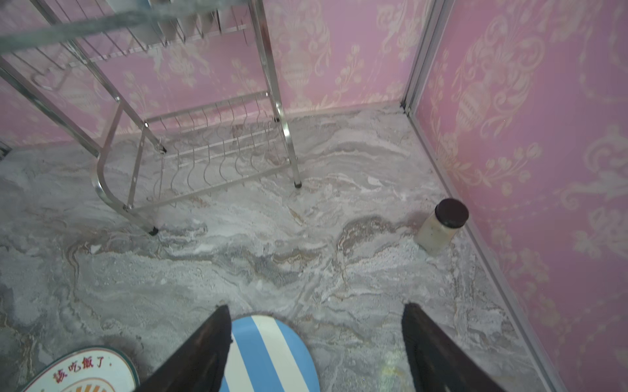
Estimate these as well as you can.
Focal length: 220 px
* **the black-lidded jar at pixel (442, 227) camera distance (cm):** 33.2
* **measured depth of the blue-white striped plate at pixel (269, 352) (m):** 0.330
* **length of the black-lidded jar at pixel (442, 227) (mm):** 106
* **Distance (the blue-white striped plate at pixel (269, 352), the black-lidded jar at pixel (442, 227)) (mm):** 313
